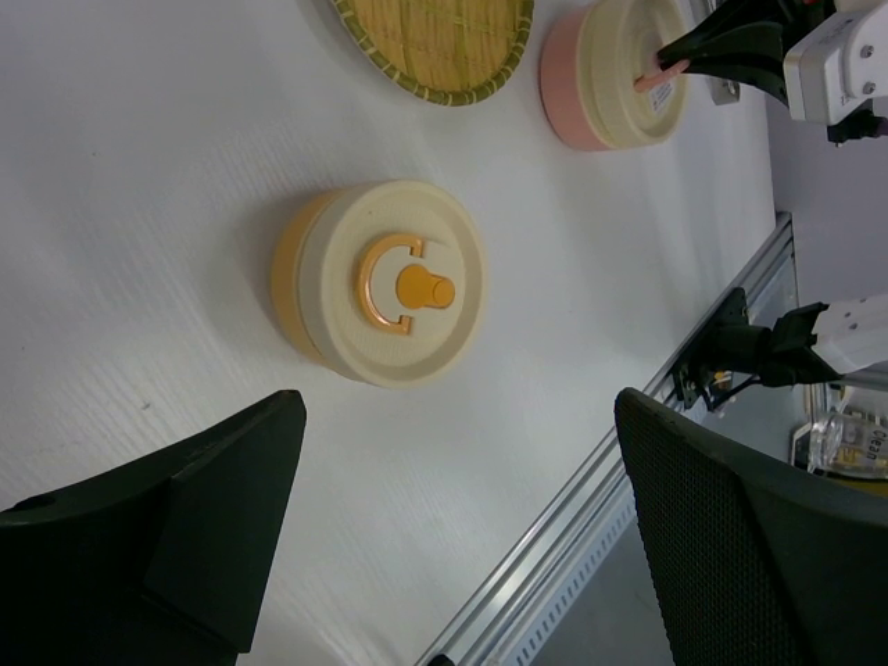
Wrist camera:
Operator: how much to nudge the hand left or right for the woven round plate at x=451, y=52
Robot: Left 0.004 metres
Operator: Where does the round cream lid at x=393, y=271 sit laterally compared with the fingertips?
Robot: Left 0.033 metres
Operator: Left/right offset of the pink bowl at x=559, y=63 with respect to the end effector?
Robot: Right 0.079 metres
